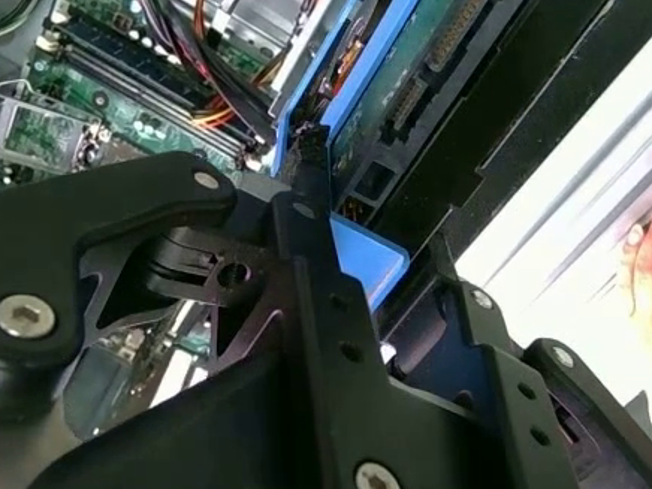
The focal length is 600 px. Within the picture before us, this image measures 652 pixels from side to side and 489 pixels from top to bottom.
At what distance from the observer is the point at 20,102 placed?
1.240ft

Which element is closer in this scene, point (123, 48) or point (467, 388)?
point (467, 388)

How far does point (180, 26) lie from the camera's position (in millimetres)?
314

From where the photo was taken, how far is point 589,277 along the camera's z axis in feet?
1.490

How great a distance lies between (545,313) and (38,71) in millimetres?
411

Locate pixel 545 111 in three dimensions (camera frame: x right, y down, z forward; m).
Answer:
(0.081, -0.049, 0.220)

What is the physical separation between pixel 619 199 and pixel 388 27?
34.1 centimetres

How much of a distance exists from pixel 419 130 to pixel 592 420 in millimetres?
68

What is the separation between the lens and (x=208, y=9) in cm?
37.0

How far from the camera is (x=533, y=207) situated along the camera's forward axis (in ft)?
1.403

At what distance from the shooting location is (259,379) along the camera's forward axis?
0.079 meters

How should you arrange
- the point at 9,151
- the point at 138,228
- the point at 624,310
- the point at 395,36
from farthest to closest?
the point at 624,310 > the point at 9,151 > the point at 395,36 > the point at 138,228

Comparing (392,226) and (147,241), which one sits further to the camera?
(392,226)

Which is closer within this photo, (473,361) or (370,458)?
(370,458)

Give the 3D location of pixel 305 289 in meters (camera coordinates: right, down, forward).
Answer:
(-0.003, 0.007, 0.090)

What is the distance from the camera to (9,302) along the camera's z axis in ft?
0.216

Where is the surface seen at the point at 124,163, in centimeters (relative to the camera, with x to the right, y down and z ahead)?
(-3.4, -1.4, 10.0)

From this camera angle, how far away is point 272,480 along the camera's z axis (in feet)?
0.217

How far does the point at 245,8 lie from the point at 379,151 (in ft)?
0.913

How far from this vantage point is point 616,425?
0.103m

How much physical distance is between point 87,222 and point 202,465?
39mm

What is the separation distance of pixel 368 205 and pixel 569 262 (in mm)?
354

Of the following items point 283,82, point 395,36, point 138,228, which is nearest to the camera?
point 138,228
